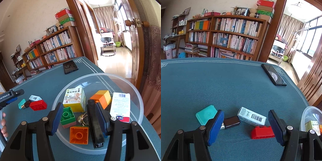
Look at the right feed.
Query: How wide should I open the fingers to get around the white carton @ (252, 118)?
Result: 3.1 centimeters.
Query: I want to know how far the black phone @ (274, 75) is from the red brick @ (262, 132).
Result: 29.7 centimeters.
Query: Judging from the image, how far is the small brown box @ (232, 122) from the teal table mat @ (206, 83)?
Result: 15.4 centimeters.
Query: i need the depth for the small brown box @ (232, 122)
Result: 16.2 centimeters.
Query: If you measured from the camera, would the red brick @ (262, 132) or the teal table mat @ (206, 83) be closer?
Result: The red brick.
